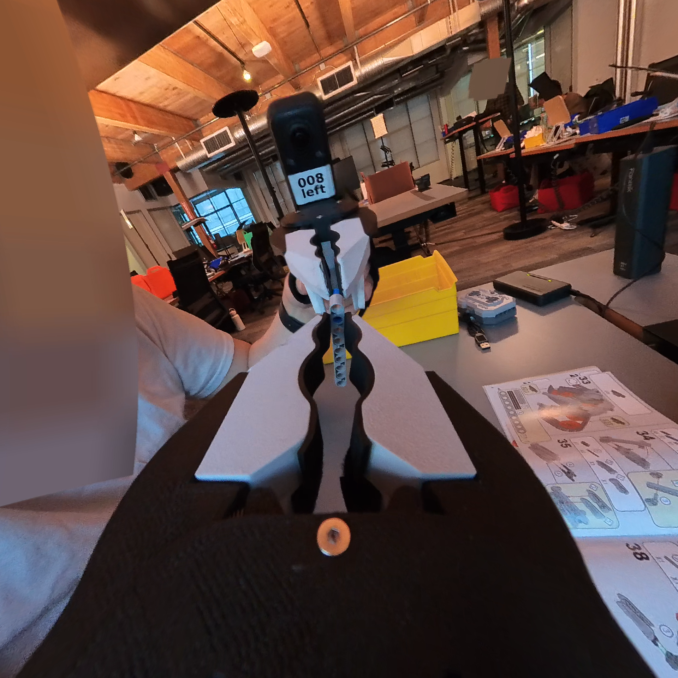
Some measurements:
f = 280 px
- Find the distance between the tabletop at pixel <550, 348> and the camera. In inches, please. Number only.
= 15.5
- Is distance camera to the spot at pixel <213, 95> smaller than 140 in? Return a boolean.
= false
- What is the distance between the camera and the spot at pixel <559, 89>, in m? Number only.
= 2.453
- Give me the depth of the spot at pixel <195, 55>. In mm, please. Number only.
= 4243
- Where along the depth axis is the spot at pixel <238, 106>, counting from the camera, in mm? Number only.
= 2372
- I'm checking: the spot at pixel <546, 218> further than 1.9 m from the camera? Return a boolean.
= true
